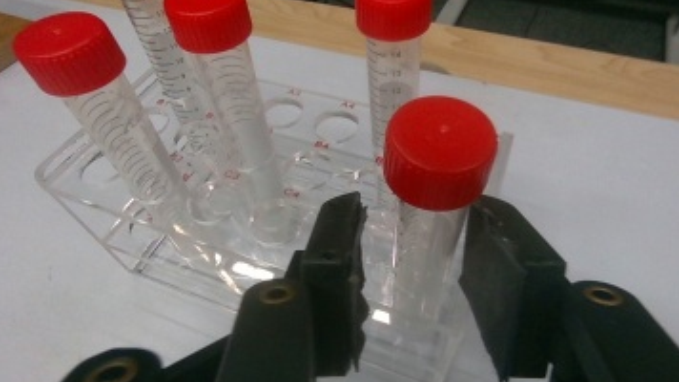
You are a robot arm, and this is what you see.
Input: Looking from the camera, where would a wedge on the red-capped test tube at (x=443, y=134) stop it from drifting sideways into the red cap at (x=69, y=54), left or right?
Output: left
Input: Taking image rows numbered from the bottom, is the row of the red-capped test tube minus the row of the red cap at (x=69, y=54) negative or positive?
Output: negative
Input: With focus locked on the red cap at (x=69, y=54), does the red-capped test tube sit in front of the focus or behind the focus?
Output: in front of the focus
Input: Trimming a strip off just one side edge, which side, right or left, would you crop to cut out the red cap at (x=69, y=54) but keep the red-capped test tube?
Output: left
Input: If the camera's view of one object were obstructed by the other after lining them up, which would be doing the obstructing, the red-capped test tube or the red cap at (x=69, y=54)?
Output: the red-capped test tube
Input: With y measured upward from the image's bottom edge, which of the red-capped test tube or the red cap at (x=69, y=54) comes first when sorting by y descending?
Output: the red cap
